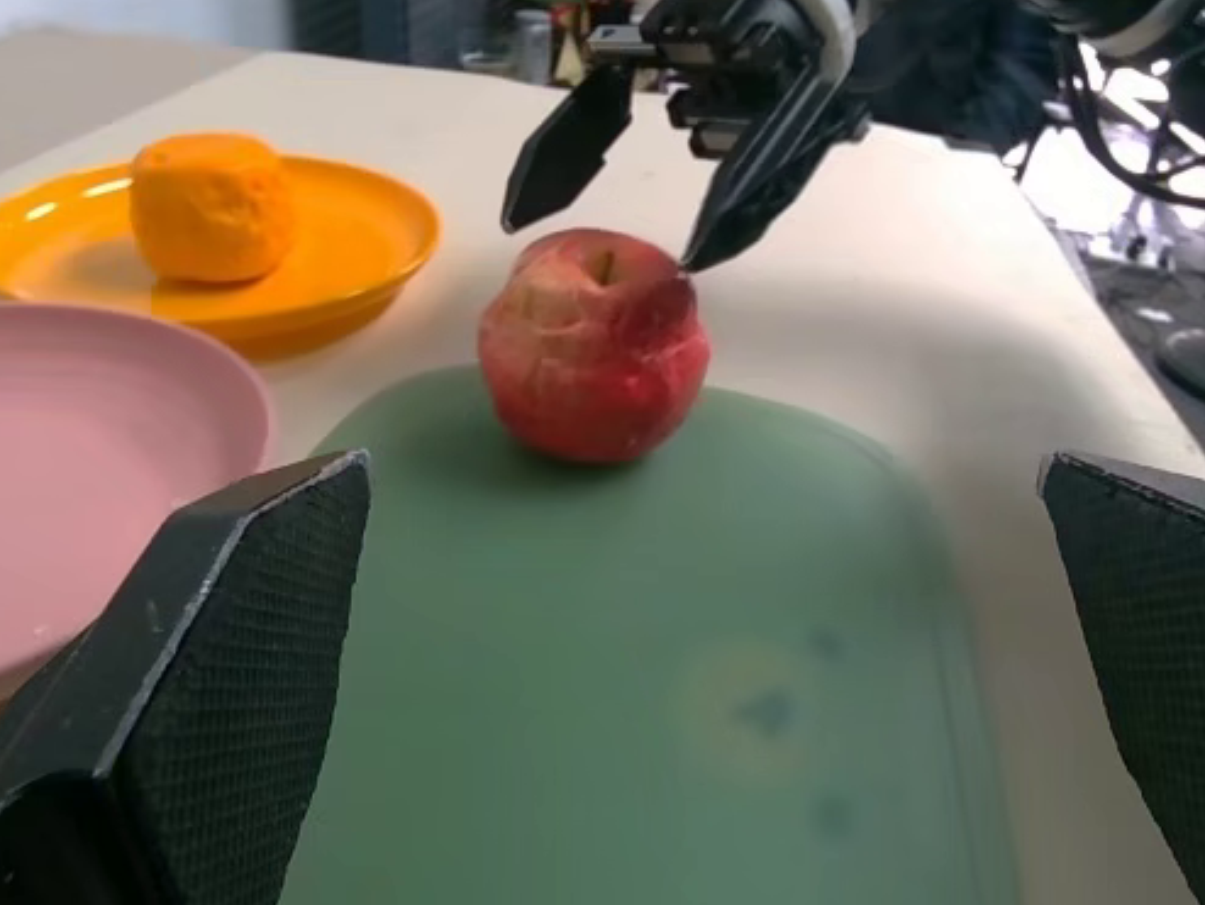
The z-distance from the camera to the red apple at (596, 350) is 11.5 inches.
Relative to the camera, the green plate at (659, 737) sits at a depth of 9.1 inches.
Measured across, the red apple at (596, 350) comes to 2.9 inches.
Going straight from the green plate at (659, 737) to the red apple at (596, 350) covers 4.6 inches.
